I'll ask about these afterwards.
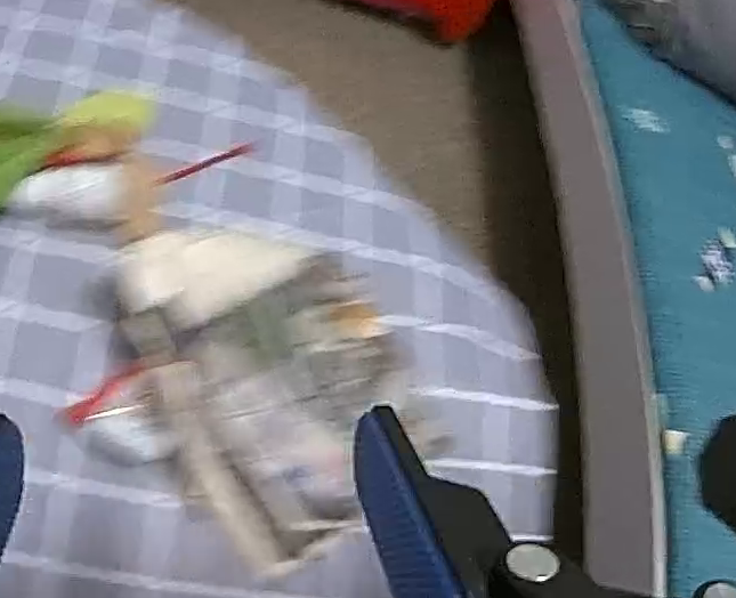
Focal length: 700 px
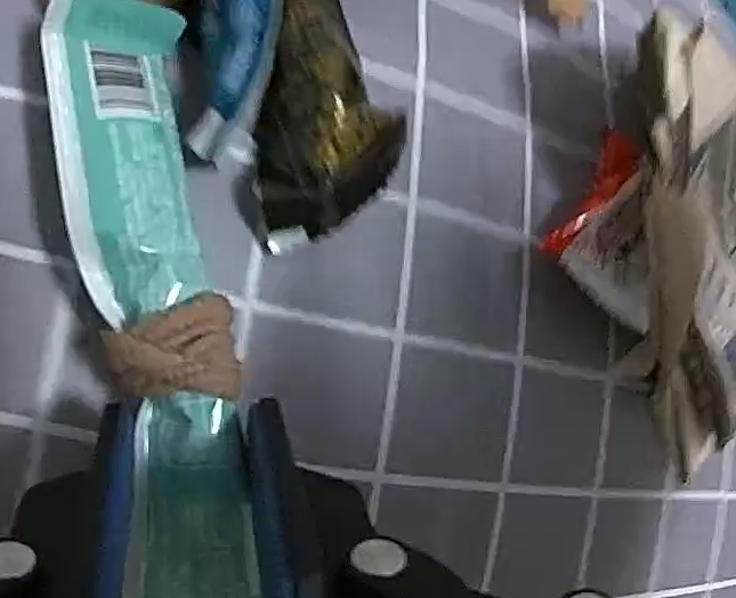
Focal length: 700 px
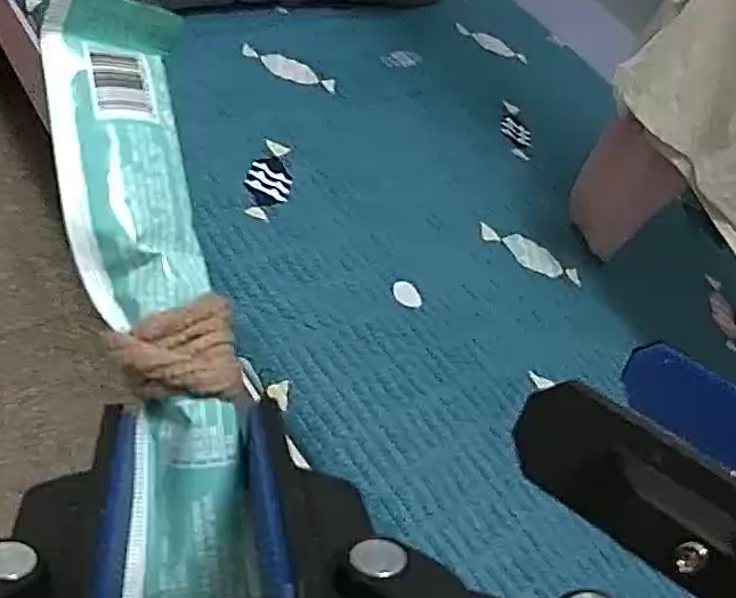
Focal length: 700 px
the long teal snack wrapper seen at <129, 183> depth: 125 mm.
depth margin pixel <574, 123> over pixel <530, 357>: 453 mm.
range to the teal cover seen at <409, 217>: 1013 mm.
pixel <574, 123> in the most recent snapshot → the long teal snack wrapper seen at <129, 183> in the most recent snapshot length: 1384 mm.
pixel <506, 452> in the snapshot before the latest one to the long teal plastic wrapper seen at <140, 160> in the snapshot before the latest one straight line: 118 mm.
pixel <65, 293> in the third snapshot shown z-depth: 1205 mm.
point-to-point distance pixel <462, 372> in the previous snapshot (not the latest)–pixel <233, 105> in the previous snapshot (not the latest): 87 mm.
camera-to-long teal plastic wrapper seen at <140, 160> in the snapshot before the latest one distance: 126 mm.
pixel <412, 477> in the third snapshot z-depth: 751 mm.
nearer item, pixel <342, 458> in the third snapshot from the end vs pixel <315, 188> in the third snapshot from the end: Pixel <342, 458> in the third snapshot from the end.
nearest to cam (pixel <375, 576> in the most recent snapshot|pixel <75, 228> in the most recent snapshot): Pixel <375, 576> in the most recent snapshot.
